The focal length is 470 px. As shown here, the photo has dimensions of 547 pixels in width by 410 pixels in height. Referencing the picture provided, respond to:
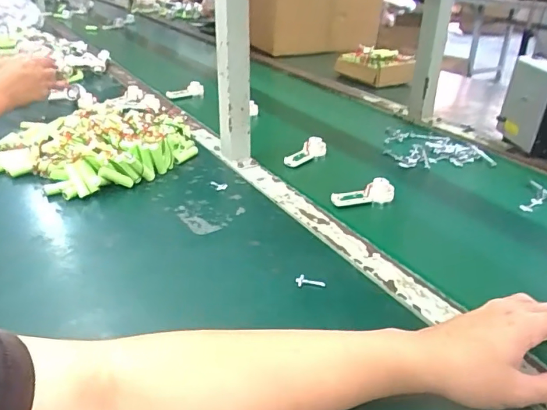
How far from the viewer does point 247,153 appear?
2.605 ft

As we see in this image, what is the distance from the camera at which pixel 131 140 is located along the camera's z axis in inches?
28.78

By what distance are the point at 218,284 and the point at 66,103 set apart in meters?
0.71

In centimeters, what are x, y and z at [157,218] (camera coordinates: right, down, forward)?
(-15.6, 1.8, 62.8)

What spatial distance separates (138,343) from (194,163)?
18.64 inches

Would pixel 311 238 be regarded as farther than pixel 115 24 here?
No

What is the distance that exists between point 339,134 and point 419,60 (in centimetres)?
23.8

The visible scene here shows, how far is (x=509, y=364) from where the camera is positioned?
357mm

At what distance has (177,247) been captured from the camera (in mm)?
574

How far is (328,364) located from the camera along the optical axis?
0.35m

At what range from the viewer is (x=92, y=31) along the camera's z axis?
199.7cm

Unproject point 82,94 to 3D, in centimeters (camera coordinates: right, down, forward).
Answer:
(-41.9, -24.3, 102.6)

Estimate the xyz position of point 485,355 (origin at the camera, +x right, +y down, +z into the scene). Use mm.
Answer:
(161, 115, 356)

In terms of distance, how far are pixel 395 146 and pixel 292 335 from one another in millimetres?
605

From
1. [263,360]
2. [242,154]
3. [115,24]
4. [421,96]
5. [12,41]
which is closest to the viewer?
[263,360]

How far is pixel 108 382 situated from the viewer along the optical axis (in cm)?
30.5

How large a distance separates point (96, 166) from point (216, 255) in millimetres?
252

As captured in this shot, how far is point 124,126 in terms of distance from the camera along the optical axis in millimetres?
762

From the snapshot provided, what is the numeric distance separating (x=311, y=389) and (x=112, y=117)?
0.63 m

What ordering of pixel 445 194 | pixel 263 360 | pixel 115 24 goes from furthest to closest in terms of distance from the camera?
pixel 115 24, pixel 445 194, pixel 263 360

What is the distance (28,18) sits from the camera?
6.247 feet

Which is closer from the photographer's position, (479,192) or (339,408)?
(339,408)

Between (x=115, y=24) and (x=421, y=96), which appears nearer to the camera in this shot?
(x=421, y=96)
